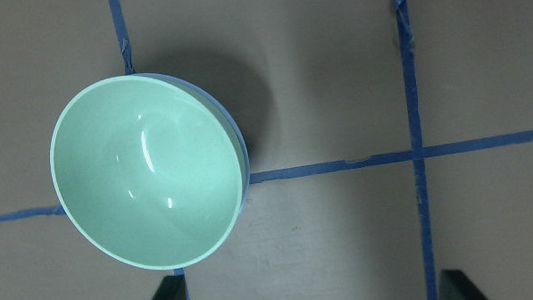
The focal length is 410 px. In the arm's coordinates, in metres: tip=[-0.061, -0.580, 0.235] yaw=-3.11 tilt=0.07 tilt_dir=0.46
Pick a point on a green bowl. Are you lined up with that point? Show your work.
Green bowl: at (151, 161)
Where the gripper would land: (307, 160)
Error right in the image ~ -0.145 m
Error up in the image ~ 0.003 m
Image right, in the arm's axes = (cos(yaw), sin(yaw)) = (cos(-3.11), sin(-3.11)) = (-1.000, -0.032)
Image up, in the arm's axes = (-sin(yaw), cos(yaw)) = (0.032, -1.000)
Move = error right * image right + error up * image up = -0.145 * (-1.000, -0.032) + 0.003 * (0.032, -1.000) = (0.145, 0.002) m
Goal = tip + move = (-0.061, -0.580) + (0.145, 0.002) = (0.084, -0.578) m
Distance to move = sqrt(0.145**2 + 0.002**2) = 0.145 m
Lined up (within 0.02 m)? 0.145 >= 0.02, so no
